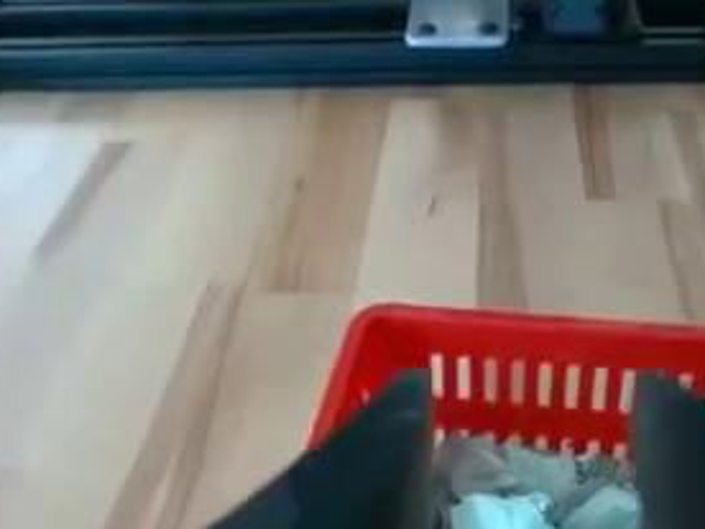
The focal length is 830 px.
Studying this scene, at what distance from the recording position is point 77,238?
1.131ft

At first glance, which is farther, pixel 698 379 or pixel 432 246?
pixel 432 246

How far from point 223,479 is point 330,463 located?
0.179 m

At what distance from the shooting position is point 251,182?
0.362 m

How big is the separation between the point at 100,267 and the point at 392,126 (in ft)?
0.467

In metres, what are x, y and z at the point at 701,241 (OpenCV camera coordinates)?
(0.133, -0.009, 0.300)

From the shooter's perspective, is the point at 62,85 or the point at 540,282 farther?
the point at 62,85

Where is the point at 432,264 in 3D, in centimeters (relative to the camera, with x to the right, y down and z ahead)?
(3.1, 0.0, 30.8)

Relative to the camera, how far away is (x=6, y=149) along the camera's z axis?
403mm

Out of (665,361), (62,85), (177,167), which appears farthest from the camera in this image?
(62,85)

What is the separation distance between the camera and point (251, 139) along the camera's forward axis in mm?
388

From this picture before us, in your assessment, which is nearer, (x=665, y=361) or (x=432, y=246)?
(x=665, y=361)

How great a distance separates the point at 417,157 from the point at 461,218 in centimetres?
4.7

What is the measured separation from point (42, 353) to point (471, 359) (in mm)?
161

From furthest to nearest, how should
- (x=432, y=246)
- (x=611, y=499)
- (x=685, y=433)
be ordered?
(x=432, y=246) → (x=611, y=499) → (x=685, y=433)

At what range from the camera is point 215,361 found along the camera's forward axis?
0.285 metres

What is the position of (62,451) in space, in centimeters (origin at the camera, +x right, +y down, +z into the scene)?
(-8.7, 5.7, 26.4)

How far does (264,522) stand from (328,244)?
10.18 inches

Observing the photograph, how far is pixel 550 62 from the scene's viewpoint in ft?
1.288

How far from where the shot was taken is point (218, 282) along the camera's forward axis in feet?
1.033

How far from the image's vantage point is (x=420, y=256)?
1.026ft

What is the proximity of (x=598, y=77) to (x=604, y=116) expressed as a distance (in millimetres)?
30

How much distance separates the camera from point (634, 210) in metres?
0.318
